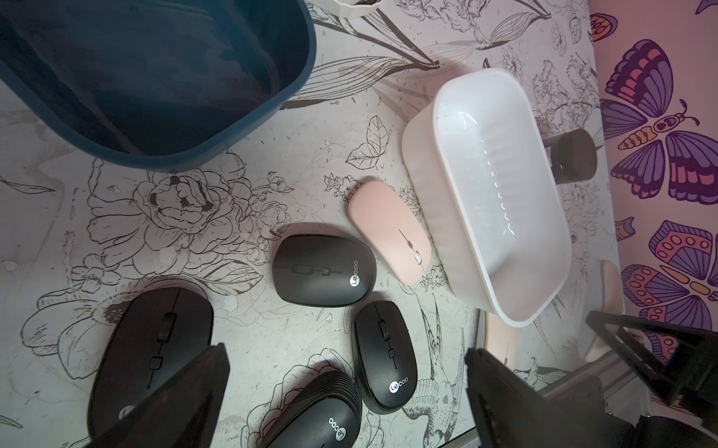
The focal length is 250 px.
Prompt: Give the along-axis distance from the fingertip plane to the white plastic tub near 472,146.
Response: 280 millimetres.

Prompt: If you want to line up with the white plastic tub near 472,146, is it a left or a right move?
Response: Right.

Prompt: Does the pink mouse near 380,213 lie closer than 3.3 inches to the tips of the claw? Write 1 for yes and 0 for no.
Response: 0

